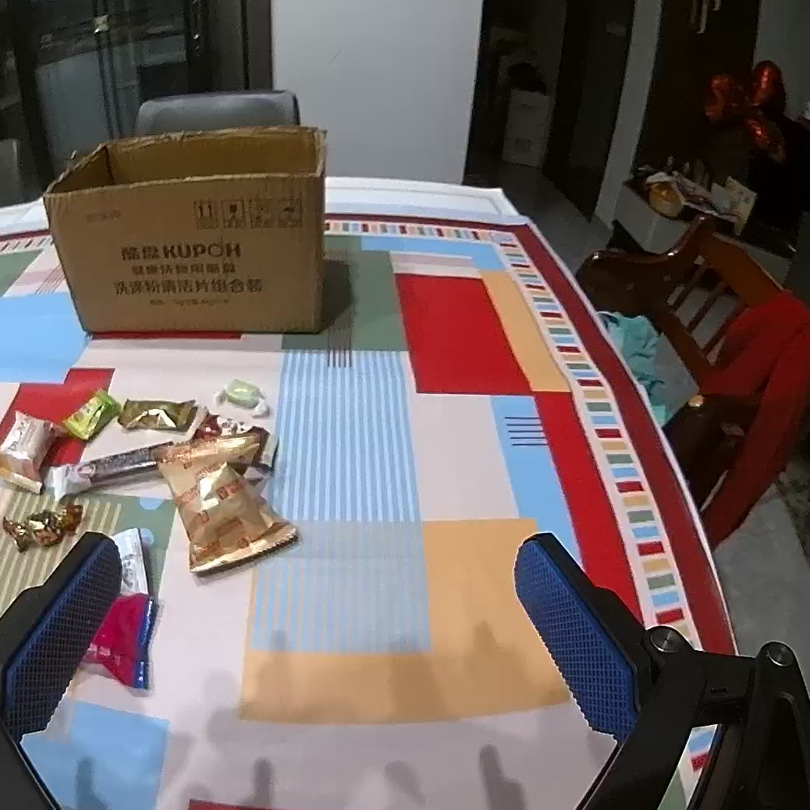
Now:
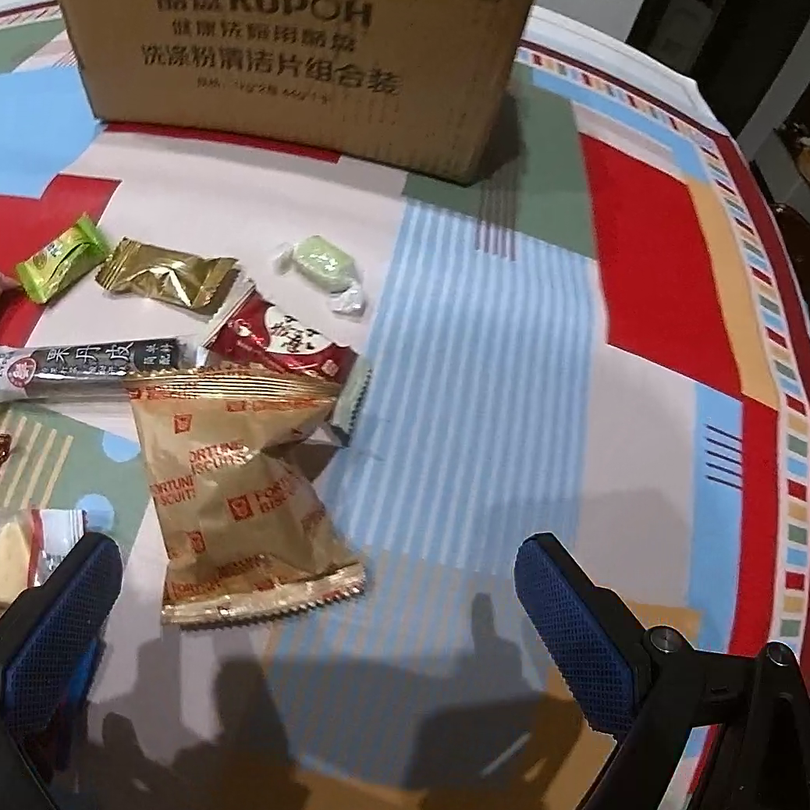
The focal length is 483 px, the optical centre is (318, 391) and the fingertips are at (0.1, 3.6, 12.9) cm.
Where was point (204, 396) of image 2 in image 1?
[195, 452]
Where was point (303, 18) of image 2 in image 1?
[205, 257]
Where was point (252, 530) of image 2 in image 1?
[230, 504]
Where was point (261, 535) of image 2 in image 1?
[235, 507]
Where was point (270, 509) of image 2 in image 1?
[237, 491]
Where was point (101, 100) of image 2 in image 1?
[89, 318]
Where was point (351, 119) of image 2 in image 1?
[242, 311]
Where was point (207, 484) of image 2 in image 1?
[205, 486]
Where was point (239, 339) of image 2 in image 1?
[205, 434]
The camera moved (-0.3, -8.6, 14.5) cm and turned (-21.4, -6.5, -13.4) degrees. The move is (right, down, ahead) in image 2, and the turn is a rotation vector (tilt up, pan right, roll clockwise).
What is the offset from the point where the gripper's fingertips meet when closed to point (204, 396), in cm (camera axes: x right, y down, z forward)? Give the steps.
Same point in image 1: (195, 452)
Lens distortion: small
With the camera's turn undone = (195, 452) rotated by (21.4, 6.5, 13.4) degrees = (260, 246)
Disparity in y = 246 - 396 = -150 px
Pixels from centre = 246 - 391 = -145 px
Depth = (focal length × move down - pixels from centre × move ahead) / disparity = (483 × (-8.6) - (-145) × 14.5) / (-150) = (-4153.8 - (-2102.5)) / (-150) = -2051.3 / (-150) = 13.7 cm
Right of the camera = (x - centre x) × depth / focal length = (204 - 318) × 13.7 / 483 = -3.2 cm
Down from the camera = (y - centre y) × depth / focal length = (396 - 391) × 13.7 / 483 = 0.1 cm
Offset = (right, down, depth) - fingertips = (-3.2, 0.1, 13.7) - (0.1, 3.6, 12.9) = (-3.3, -3.5, 0.8) cm
Between the fingers? no
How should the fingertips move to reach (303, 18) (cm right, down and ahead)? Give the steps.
Same point in image 1: (205, 257)
Lens distortion: too large to triangulate
Depth by eye ≈ 16.2 cm
Right of the camera ≈ -0.7 cm
Down from the camera ≈ -16.1 cm
Offset = (right, down, depth) - fingertips = (-0.7, -16.1, 16.2) - (0.1, 3.6, 12.9) = (-0.8, -19.7, 3.3) cm
Between the fingers? no
